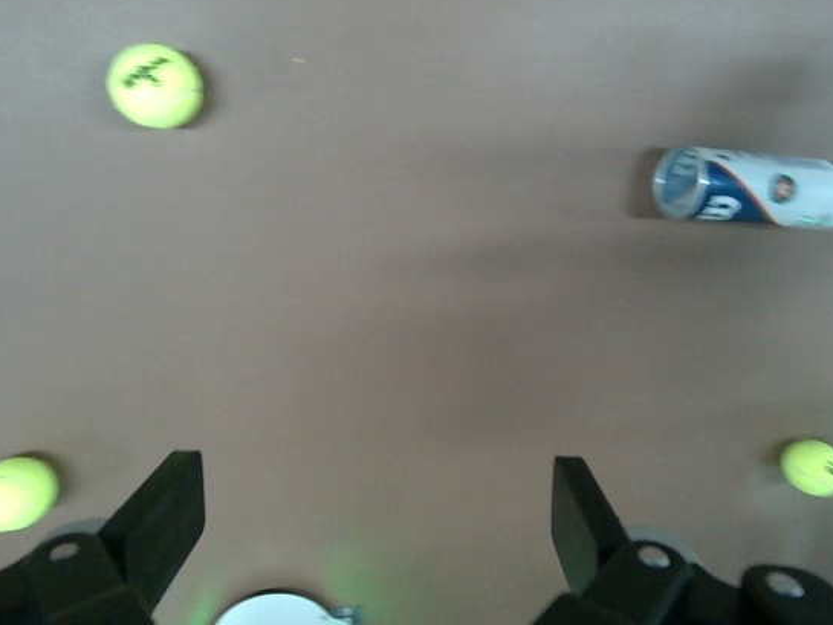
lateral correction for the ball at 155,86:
left
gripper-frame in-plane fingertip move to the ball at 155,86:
left 0.199 metres / up 0.177 metres
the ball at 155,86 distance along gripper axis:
0.324 metres
